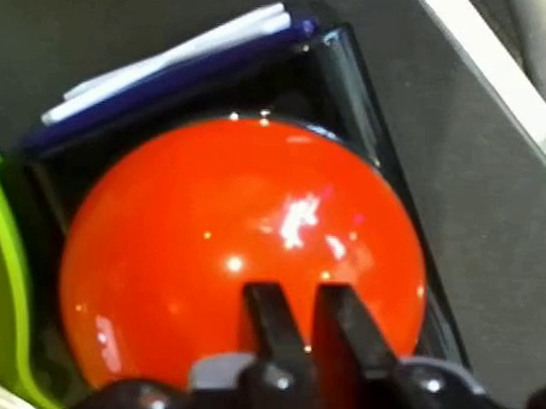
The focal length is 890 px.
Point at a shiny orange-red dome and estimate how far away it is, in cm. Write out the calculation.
Pixel: (243, 202)
Endpoints: (60, 273), (411, 221)
Apparent size = sqrt((411 - 60)**2 + (273 - 221)**2) = 355 px
True size ~ 7.7 cm
Distance = focal length * true size / apparent size = 890 * 7.7 / 355 = 19.3 cm
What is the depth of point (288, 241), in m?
0.174
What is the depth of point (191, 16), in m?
0.284
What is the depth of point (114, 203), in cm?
18.9
